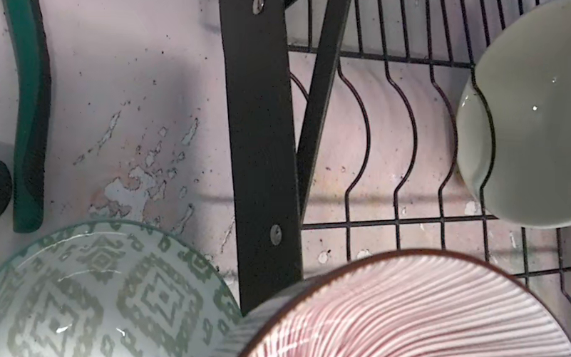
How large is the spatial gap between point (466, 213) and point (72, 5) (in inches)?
11.06

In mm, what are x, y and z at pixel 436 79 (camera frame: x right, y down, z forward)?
(94, -59, 371)

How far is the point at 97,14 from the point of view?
241mm

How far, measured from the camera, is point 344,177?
31.4 cm

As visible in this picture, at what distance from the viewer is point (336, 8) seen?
0.646 ft

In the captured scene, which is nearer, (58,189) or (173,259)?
(173,259)

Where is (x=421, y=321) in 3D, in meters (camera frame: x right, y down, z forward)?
(0.034, 0.036, 0.136)

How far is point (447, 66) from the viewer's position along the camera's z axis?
0.38 meters

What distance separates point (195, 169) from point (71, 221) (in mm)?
72

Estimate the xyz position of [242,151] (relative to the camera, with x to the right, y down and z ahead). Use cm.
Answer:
(-2.2, -1.1, 23.2)

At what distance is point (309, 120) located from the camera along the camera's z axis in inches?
8.06

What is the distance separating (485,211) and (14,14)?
29.9 centimetres

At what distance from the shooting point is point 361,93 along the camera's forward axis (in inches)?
13.10

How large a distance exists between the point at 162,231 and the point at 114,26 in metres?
0.12

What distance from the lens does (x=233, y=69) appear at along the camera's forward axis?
0.24m

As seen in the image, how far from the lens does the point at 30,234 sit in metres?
0.20

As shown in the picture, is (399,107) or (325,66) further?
(399,107)

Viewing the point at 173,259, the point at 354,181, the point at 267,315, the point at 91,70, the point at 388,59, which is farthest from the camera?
the point at 388,59

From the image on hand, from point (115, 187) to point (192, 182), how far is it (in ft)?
0.14

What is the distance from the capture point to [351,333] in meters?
0.14

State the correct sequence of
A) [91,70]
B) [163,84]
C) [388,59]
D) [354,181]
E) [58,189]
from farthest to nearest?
[388,59]
[354,181]
[163,84]
[91,70]
[58,189]

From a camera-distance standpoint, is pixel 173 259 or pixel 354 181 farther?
pixel 354 181

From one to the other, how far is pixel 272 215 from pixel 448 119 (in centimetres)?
20.1
